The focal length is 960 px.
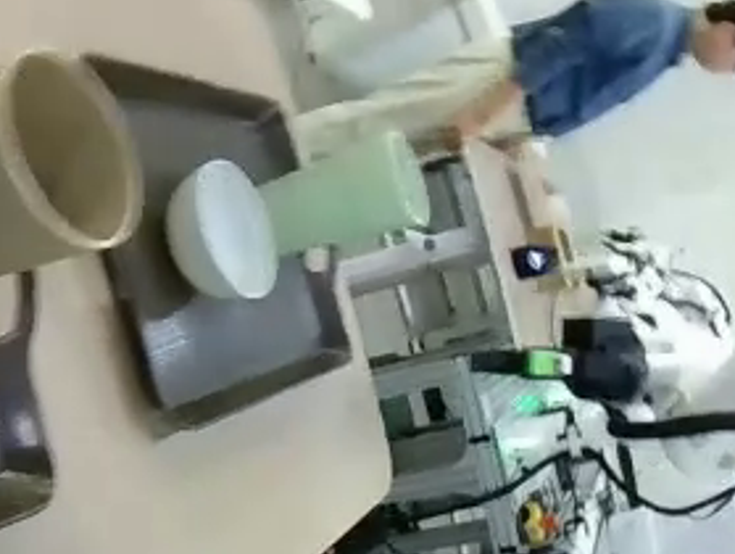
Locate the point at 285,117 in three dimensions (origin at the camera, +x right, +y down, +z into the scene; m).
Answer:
(-0.084, -0.171, 1.012)

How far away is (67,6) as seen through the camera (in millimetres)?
713

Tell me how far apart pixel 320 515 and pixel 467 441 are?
5.115ft

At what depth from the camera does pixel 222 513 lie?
2.371 ft

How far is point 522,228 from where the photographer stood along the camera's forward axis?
263.2cm

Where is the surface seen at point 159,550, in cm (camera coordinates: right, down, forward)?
(-14.2, 18.8, 63.1)

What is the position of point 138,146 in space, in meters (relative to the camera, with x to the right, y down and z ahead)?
(-0.180, -0.107, 0.746)

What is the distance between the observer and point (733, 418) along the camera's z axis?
93.1 cm

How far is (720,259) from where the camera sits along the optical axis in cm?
515.4

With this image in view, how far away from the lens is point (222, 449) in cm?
75.0

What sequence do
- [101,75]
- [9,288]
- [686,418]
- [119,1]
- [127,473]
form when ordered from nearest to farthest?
[9,288], [127,473], [101,75], [119,1], [686,418]

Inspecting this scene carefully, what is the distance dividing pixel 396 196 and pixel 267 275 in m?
0.131

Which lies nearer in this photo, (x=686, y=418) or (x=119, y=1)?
(x=119, y=1)

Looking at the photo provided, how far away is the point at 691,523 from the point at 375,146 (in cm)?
196.8

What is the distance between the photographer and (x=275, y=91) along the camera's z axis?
1088 mm

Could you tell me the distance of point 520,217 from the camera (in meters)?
2.673

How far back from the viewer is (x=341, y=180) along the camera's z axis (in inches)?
32.79

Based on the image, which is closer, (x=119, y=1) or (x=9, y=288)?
(x=9, y=288)

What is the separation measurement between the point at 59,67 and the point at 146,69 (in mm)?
374

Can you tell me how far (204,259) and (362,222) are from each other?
0.182 meters

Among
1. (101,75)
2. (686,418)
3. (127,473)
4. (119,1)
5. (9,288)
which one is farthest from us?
(686,418)

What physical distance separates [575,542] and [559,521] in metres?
0.074
